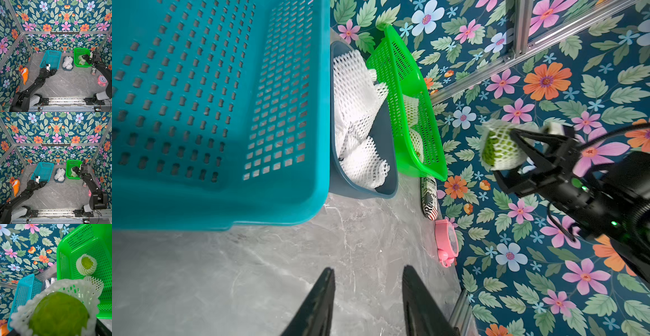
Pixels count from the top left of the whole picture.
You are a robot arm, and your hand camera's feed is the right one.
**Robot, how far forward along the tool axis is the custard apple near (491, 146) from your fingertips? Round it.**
11 inches

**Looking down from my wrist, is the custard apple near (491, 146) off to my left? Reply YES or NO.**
NO

